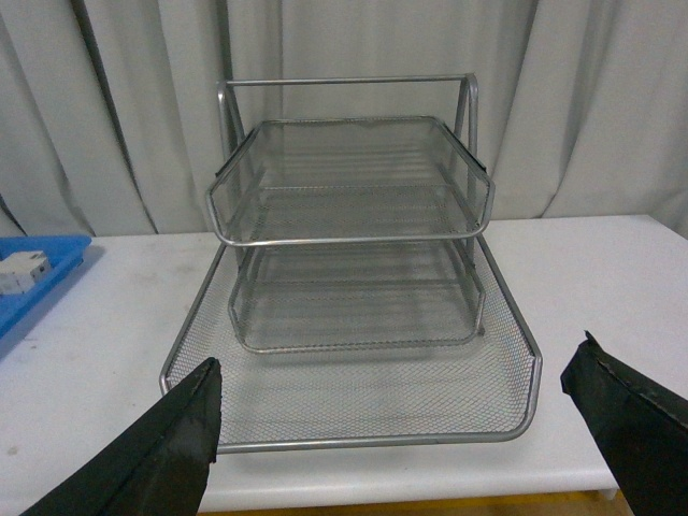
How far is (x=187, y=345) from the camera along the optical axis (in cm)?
32.3

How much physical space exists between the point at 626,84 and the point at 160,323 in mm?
718

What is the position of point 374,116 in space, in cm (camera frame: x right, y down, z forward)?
(4.6, -22.2, 64.6)

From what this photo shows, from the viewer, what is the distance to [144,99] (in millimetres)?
607

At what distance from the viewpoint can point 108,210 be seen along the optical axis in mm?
696

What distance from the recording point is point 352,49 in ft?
1.95

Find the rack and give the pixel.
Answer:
(344,232)

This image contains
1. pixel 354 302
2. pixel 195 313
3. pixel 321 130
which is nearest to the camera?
pixel 195 313

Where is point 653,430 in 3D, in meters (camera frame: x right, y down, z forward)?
(0.055, 0.030, 0.076)

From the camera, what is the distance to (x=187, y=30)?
21.85 inches

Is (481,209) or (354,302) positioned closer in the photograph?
(481,209)

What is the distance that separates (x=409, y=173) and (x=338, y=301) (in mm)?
262

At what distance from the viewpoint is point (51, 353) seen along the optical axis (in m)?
0.50

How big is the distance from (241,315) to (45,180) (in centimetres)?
41.9

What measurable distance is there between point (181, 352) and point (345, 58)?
47.2cm

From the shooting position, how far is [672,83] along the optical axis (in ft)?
1.97

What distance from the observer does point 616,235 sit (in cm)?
70.8

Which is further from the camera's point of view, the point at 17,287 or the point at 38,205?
the point at 38,205
